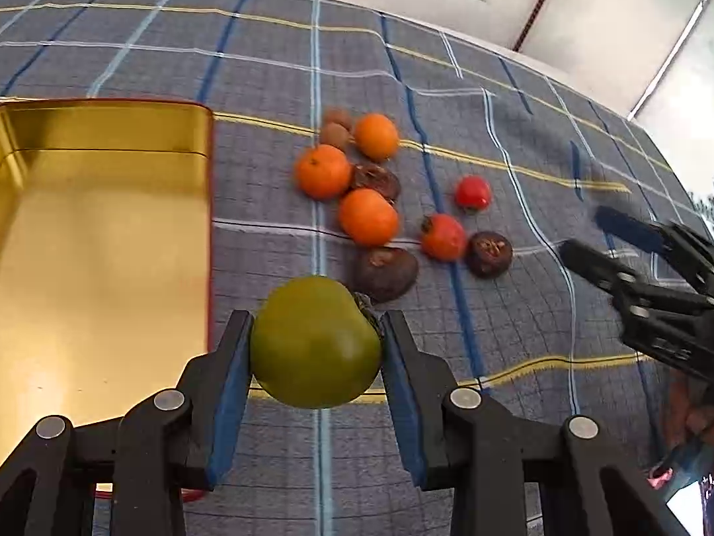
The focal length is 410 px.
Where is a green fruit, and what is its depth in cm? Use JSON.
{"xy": [315, 349], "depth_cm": 9.7}
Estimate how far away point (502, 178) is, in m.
0.379
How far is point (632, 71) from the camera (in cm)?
77.7
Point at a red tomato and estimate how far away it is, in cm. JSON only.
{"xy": [473, 190], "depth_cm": 31.9}
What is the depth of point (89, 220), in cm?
24.4
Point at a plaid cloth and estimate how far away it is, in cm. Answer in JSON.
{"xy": [318, 531], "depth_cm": 16.3}
